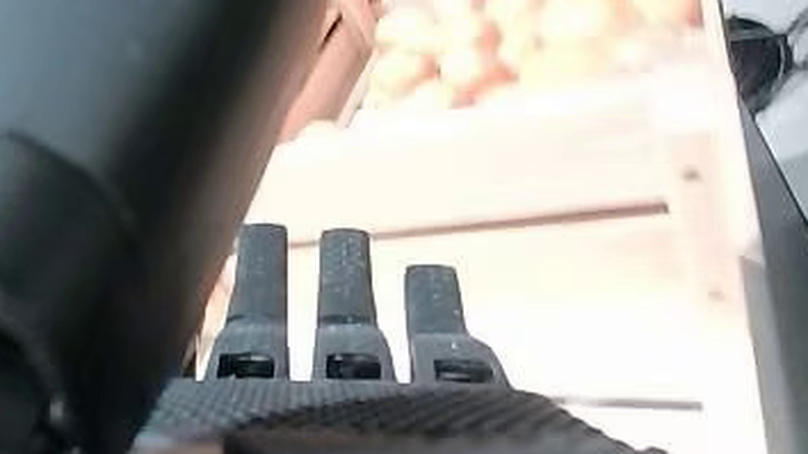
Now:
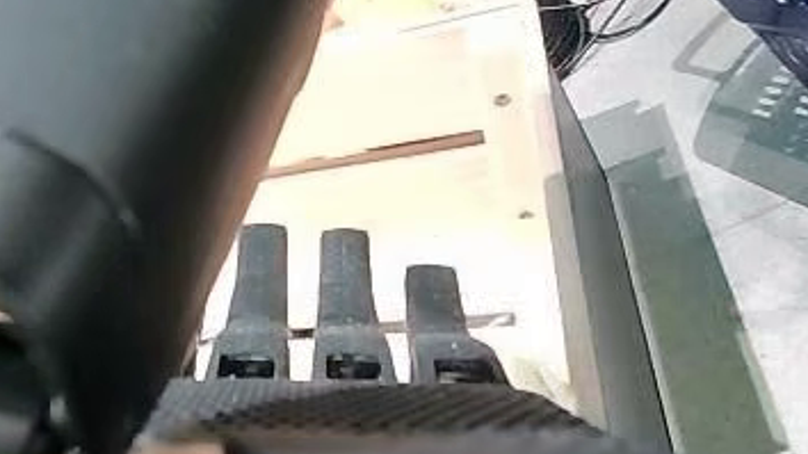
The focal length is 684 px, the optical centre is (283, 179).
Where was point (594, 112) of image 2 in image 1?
[796, 154]
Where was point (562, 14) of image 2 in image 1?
[759, 43]
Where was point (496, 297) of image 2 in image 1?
[682, 385]
